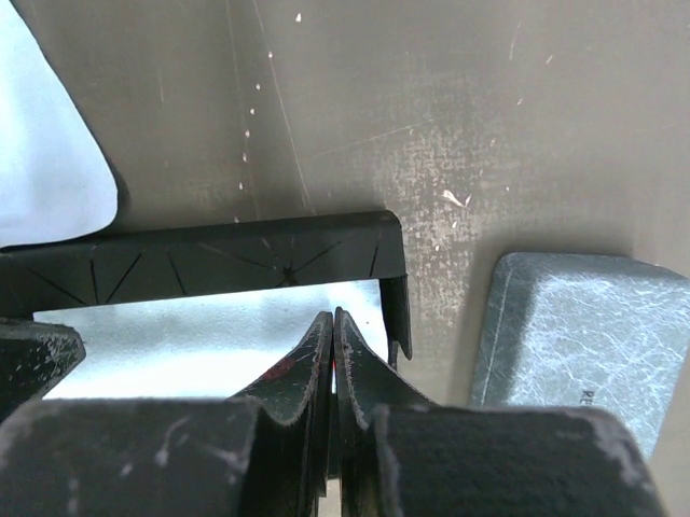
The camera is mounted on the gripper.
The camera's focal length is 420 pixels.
- What left-right shift would put the TCP in line with the light blue cloth located at (58,193) (centimeters)?
- 11 cm to the left
- How far should I advance the hand so its fingertips are level with the light blue cloth located at (58,193) (centimeters)?
- 4 cm
